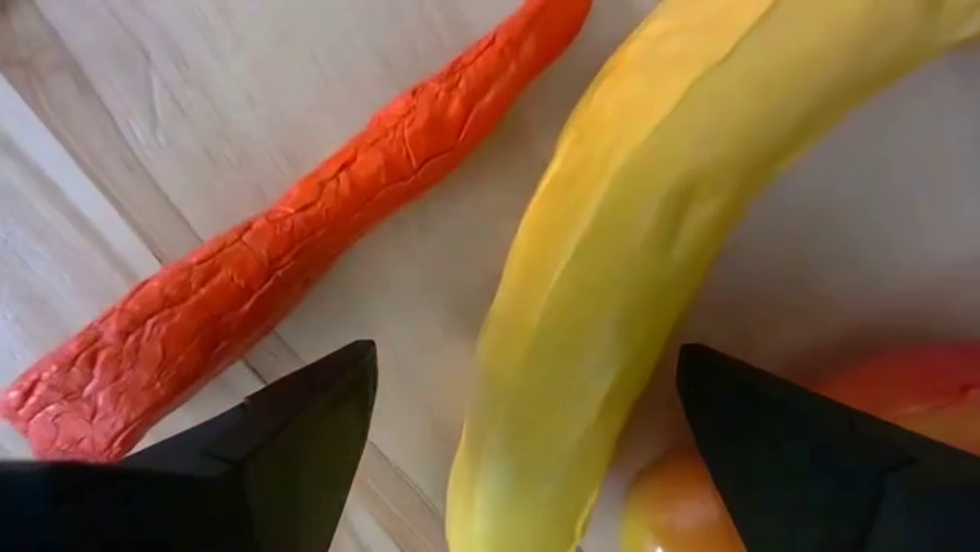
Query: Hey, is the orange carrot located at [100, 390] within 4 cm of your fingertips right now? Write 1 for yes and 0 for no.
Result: 0
